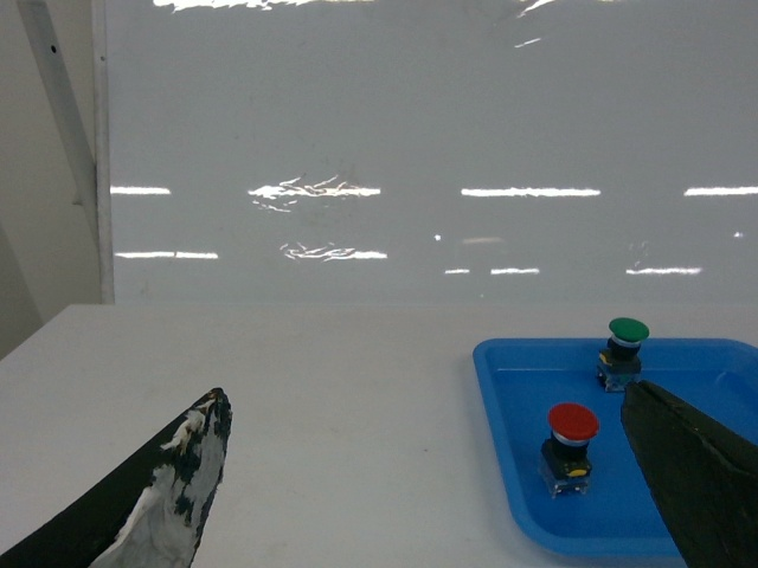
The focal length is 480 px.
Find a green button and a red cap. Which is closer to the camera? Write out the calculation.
Green button: pixel (630, 330), depth ≈ 48.2 cm
Red cap: pixel (572, 420), depth ≈ 37.1 cm
Depths: 37.1 < 48.2
Closer: red cap
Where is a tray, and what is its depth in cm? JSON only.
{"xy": [527, 375], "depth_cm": 53.6}
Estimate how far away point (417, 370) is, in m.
0.552
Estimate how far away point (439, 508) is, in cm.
39.4
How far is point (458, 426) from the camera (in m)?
0.473
